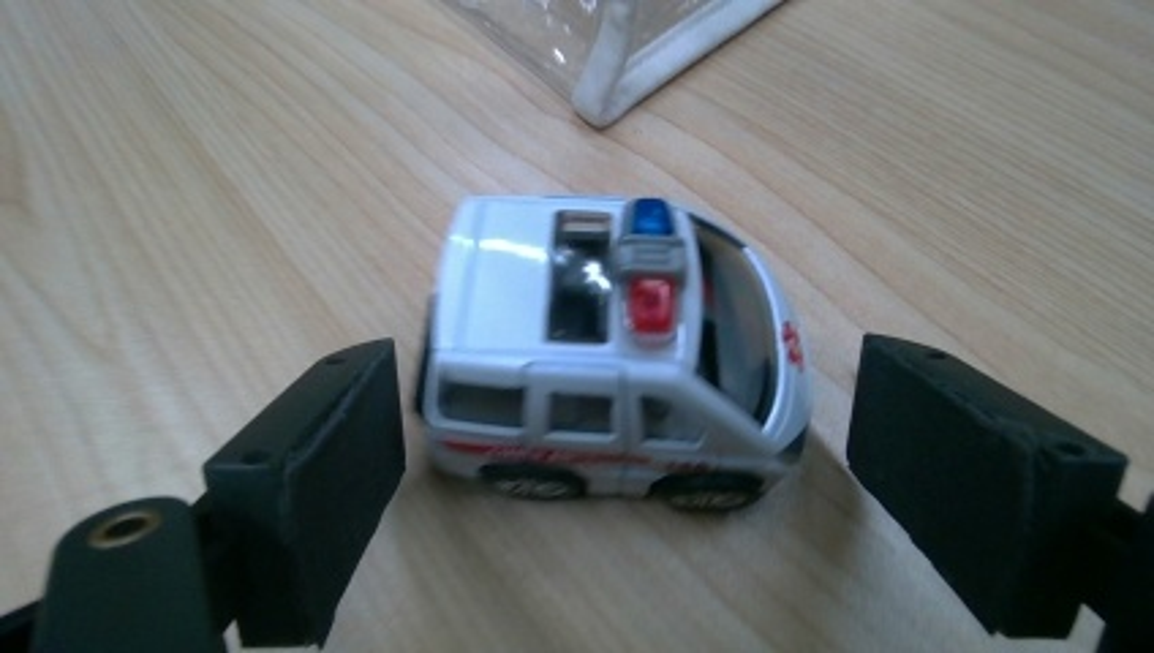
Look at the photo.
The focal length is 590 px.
What's the toy van @ (x=613, y=357)'s width? Report lengths in metres. Answer in JSON. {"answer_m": 0.052}
